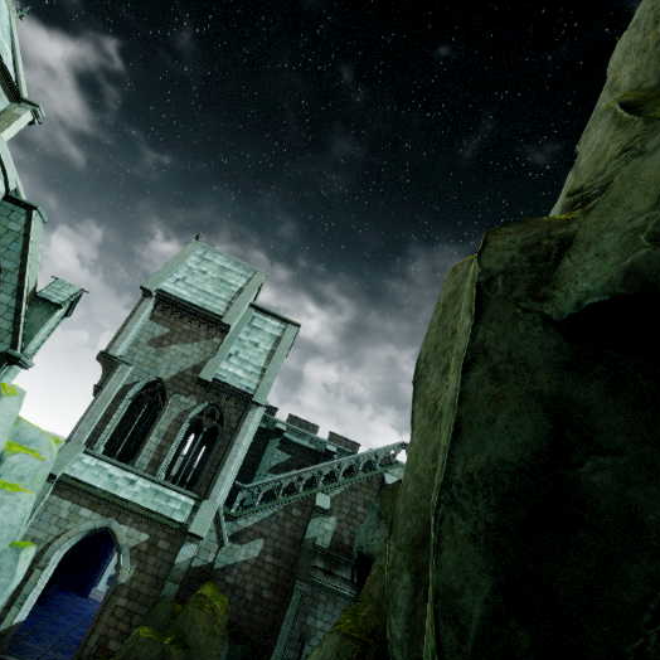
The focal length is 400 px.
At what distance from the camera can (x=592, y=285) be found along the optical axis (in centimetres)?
332

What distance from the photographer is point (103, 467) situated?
18674mm

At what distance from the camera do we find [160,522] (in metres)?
17.9

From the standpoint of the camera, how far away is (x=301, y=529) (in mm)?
20657

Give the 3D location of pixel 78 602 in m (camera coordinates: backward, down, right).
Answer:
(-23.90, 15.81, -14.65)

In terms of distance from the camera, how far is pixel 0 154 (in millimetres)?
15838

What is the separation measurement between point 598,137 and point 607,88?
265cm

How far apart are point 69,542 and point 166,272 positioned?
13897 millimetres

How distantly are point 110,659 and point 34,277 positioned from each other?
48.1 ft

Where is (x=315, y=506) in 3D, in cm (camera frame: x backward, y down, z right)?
(-2041, 872, -74)

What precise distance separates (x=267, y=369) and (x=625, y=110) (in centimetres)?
2034

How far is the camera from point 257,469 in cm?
2333

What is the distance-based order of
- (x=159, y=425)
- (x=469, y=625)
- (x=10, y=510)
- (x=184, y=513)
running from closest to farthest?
(x=469, y=625) < (x=10, y=510) < (x=184, y=513) < (x=159, y=425)

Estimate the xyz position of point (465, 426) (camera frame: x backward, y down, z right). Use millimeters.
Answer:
(-3649, 845, 1199)

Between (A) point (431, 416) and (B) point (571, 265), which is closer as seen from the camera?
(B) point (571, 265)

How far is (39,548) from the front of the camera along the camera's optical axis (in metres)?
16.7

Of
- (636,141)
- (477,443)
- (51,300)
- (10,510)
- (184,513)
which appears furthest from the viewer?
(184,513)

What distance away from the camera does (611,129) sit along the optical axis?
449 centimetres

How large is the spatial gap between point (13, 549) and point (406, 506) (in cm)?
1631

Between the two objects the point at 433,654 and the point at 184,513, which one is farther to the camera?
the point at 184,513

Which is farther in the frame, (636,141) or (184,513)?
(184,513)

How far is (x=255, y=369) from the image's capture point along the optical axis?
22848 millimetres

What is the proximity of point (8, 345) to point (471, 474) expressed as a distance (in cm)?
1756
